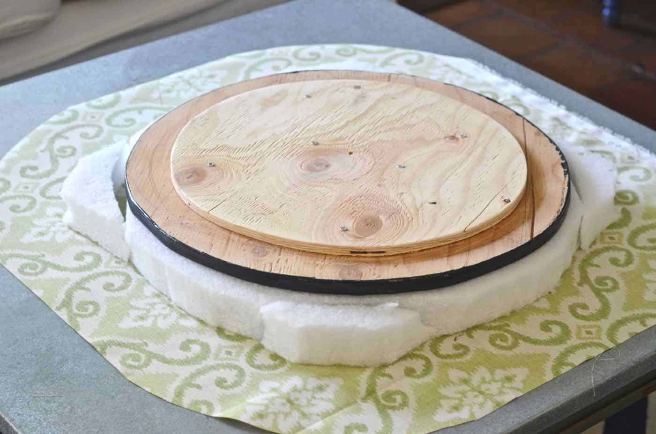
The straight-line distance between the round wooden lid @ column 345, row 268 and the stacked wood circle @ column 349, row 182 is 11.5 centimetres.
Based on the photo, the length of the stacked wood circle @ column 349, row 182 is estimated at 38.7 centimetres.
